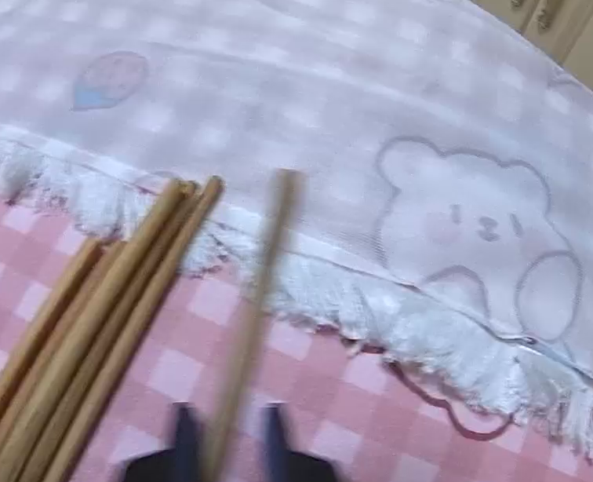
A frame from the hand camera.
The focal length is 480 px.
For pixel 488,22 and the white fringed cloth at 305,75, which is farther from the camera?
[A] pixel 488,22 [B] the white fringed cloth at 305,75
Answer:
A
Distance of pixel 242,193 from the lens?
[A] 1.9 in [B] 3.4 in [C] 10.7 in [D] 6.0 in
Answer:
D
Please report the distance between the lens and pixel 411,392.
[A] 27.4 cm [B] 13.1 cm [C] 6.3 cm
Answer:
B
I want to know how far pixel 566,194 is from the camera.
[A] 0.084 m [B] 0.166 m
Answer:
B
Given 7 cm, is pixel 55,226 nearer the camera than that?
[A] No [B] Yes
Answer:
A
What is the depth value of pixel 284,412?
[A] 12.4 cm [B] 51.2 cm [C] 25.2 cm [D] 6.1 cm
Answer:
A
